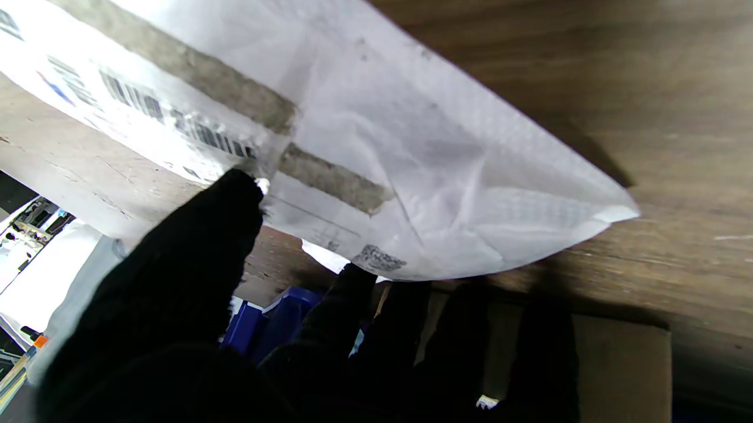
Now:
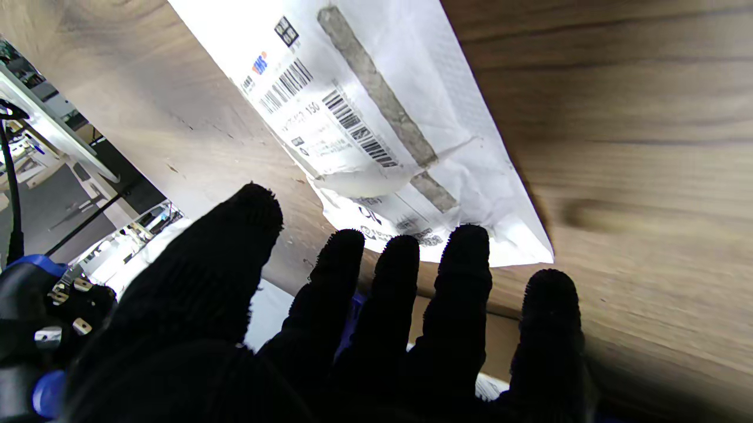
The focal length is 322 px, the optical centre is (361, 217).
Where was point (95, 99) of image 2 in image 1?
out of view
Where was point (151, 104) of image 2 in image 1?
out of view
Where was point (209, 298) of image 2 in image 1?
on the gripper
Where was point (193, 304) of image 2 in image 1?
on the gripper
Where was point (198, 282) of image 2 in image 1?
on the gripper
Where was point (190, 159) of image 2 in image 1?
out of view
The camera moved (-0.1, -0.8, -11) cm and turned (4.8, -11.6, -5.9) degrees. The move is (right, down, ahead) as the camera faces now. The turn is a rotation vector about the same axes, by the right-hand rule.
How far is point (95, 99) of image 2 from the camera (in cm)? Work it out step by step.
Match in image 1: out of view, so can't triangulate
Depth: about 49.6 cm
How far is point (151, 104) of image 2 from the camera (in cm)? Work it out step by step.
Match in image 1: out of view, so can't triangulate
Depth: about 34.6 cm
